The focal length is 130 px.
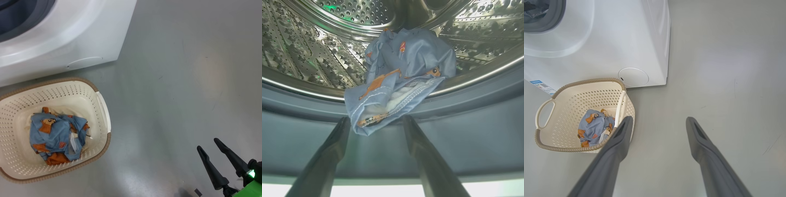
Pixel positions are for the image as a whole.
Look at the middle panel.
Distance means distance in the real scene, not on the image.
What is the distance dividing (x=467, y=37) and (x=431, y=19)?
0.11 m

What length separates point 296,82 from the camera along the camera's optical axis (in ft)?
0.45

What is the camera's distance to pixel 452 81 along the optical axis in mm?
145

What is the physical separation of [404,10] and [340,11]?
158 millimetres

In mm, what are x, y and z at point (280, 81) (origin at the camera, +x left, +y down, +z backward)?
(115, -17, -125)

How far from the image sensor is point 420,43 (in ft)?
0.67

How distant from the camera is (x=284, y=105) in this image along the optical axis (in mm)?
118

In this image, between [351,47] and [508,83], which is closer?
[508,83]

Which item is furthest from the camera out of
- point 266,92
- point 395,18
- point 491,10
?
point 395,18

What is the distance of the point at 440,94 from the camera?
143 millimetres

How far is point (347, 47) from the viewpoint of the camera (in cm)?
31.4

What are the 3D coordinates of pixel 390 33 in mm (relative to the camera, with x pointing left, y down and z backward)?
(6, -134, -273)

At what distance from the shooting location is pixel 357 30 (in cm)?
34.5

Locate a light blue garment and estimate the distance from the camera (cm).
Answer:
(408, 54), 20.8 cm

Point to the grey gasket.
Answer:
[274,131]

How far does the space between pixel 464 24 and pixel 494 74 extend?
0.727 ft

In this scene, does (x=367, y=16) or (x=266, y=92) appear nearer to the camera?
(x=266, y=92)

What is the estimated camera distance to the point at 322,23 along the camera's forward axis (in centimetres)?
30.1

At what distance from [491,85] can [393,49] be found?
155 mm
